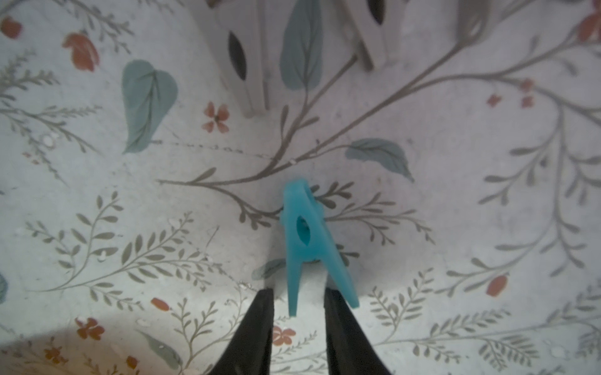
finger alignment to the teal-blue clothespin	Right 0.4 cm and up 3.5 cm.
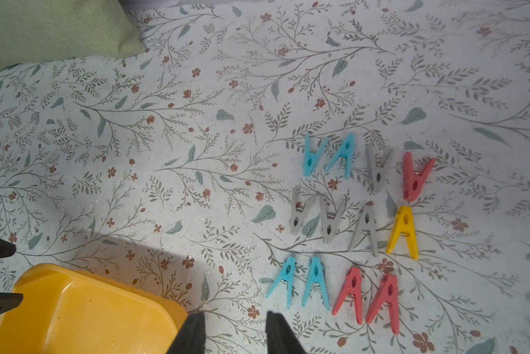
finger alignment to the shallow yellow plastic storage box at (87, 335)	Left 20.9 cm and down 21.6 cm.
